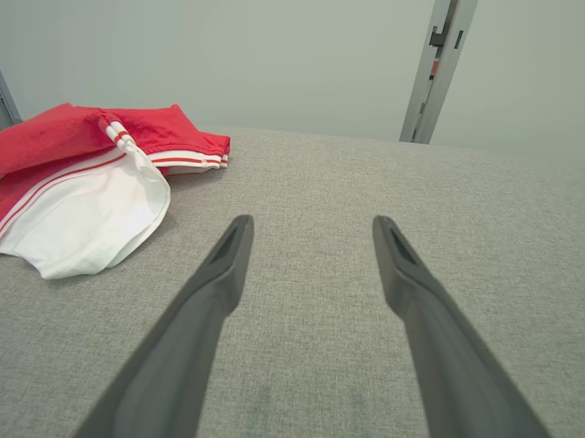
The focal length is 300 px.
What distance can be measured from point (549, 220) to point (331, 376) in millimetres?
267

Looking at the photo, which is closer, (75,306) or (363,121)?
(75,306)

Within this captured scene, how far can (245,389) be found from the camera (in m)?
0.17

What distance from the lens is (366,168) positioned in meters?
0.34

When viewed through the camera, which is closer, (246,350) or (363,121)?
(246,350)

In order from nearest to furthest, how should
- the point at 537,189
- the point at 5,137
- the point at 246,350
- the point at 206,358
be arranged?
1. the point at 206,358
2. the point at 246,350
3. the point at 5,137
4. the point at 537,189

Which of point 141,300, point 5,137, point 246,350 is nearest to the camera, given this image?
point 246,350

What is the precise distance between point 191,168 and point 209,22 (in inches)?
18.55

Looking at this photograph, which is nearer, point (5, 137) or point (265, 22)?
point (5, 137)

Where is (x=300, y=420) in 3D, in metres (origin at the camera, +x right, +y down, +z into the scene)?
(0.004, 0.104, 0.155)

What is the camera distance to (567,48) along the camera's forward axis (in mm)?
560

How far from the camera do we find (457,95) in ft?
2.10

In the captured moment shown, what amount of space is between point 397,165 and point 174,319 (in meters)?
0.34

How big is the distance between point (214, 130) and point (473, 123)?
0.60m

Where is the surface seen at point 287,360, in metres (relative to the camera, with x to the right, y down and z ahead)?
(-0.003, 0.083, 0.175)

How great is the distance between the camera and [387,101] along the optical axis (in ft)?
2.18

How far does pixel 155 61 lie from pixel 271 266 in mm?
643

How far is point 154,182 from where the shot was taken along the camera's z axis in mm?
235

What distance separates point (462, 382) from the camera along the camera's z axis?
5.6 centimetres

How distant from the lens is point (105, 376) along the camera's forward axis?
0.548 feet

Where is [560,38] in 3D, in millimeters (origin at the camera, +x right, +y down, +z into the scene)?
(552, -373, 551)

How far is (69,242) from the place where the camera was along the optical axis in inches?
8.55

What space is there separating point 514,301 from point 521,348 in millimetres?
36
